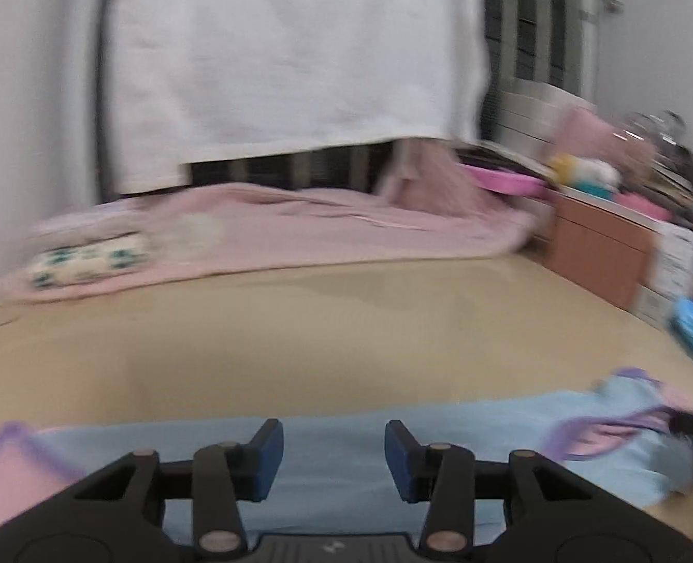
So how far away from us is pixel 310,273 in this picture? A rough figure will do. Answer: Around 51 centimetres
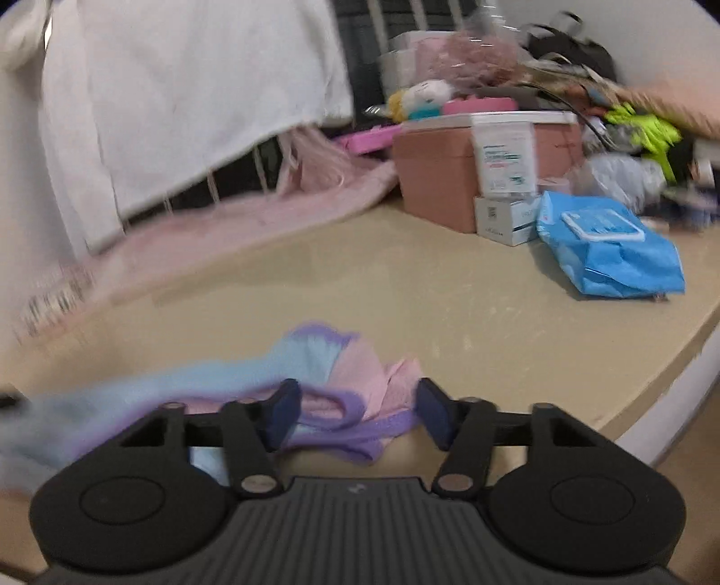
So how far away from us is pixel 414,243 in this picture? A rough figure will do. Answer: Around 42 centimetres
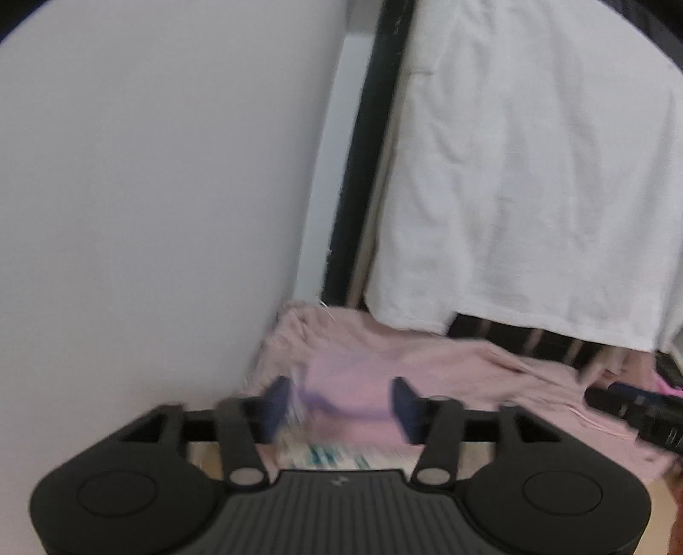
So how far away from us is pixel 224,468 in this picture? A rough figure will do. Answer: Around 6 centimetres
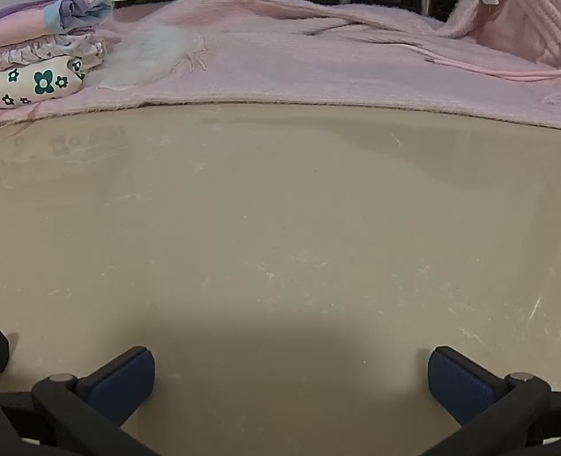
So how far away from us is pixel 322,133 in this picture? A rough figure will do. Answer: Around 34 centimetres
